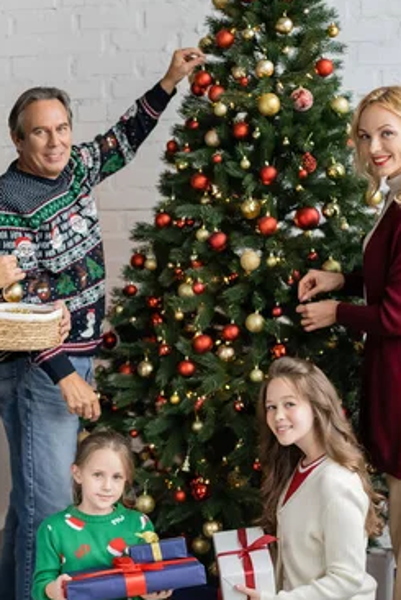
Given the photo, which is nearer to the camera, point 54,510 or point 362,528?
point 362,528

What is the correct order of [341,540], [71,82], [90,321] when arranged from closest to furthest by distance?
1. [341,540]
2. [90,321]
3. [71,82]

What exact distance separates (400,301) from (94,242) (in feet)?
3.24

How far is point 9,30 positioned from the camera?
13.7ft

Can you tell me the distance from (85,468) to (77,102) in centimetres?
169

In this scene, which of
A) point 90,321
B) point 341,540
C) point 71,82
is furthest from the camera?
point 71,82

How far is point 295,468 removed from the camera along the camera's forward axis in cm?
300

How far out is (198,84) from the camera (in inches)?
125

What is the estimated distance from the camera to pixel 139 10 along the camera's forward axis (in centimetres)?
406

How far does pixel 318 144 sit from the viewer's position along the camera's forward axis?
310 cm

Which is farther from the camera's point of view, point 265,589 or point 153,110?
point 153,110

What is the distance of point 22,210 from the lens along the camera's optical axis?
3172mm

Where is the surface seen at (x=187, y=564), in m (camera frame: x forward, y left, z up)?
(2.87, 0.04, -0.71)

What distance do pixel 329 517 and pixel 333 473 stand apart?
0.12 meters

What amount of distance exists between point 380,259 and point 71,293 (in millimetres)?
932

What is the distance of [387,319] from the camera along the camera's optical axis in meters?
2.91

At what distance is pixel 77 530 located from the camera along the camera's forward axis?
2.99 meters

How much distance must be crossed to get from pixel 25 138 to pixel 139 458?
1.04 metres

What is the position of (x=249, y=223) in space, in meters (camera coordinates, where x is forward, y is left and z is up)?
(3.13, -0.14, 0.22)

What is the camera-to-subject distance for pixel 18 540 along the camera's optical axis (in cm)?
338

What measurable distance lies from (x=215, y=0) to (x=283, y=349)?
1044mm

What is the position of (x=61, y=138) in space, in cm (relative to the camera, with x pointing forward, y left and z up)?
(319, 42, 48)
